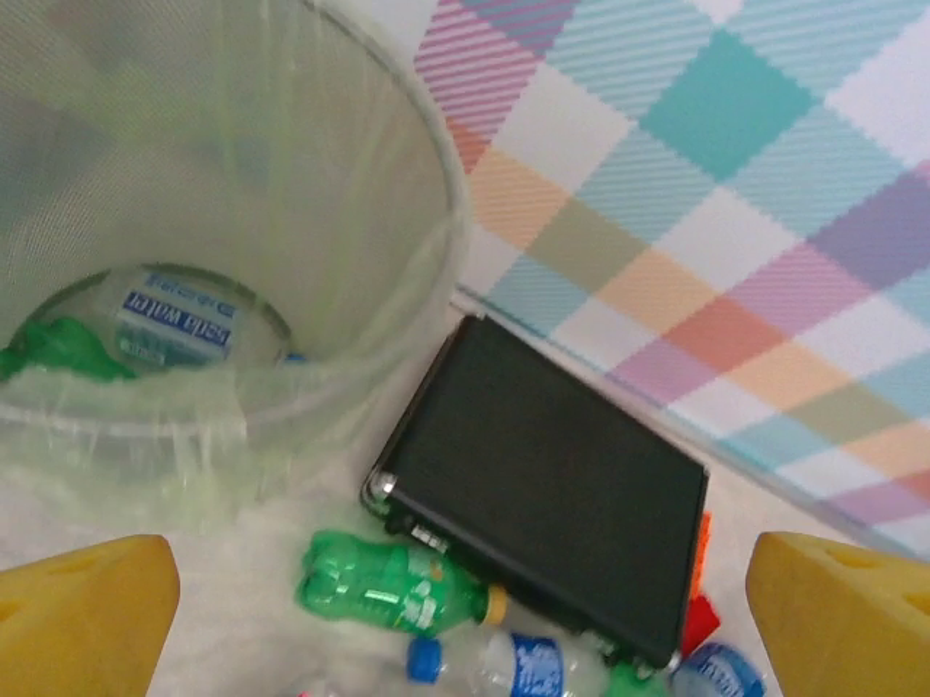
How far away from the viewer does the blue label @ column 541, row 674 sit?
A) 0.423 metres B) 3.988 metres C) 1.888 metres D) 0.894 metres
Answer: A
Okay, and how long is the green-labelled bottle @ column 393, row 587?
A) 0.096 metres B) 0.160 metres C) 0.057 metres
Answer: B
Need depth of the green-labelled bottle @ column 393, row 587 from the camera.
A) 0.249 metres B) 0.665 metres C) 0.407 metres
Answer: C
How far from the green-labelled bottle @ column 393, row 587 is the blue label @ column 541, row 674?
A) 0.040 metres B) 0.132 metres C) 0.072 metres D) 0.022 metres
Answer: B
